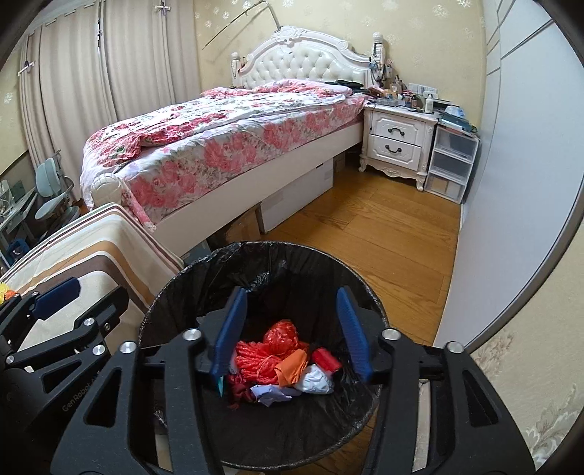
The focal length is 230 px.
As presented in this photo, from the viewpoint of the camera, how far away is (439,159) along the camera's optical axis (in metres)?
1.260

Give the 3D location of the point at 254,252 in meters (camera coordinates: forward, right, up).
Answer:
(0.292, -0.050, -0.022)

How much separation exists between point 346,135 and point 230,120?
34.71 inches

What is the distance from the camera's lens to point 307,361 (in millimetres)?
270

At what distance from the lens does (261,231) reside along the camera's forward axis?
1137mm

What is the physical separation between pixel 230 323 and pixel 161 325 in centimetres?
20.8

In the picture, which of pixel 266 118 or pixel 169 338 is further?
pixel 266 118

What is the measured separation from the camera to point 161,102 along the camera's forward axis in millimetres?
2130

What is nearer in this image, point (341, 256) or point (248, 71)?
point (341, 256)

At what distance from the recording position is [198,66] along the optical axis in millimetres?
2246

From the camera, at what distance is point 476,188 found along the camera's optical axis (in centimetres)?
99.1

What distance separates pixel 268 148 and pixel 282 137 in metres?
0.093

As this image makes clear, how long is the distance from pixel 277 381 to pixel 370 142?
161.6 centimetres

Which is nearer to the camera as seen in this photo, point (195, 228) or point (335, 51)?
point (195, 228)

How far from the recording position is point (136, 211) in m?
0.490

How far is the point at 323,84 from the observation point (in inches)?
51.80

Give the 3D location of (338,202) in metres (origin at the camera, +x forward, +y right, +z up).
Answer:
(1.366, 0.285, 0.207)
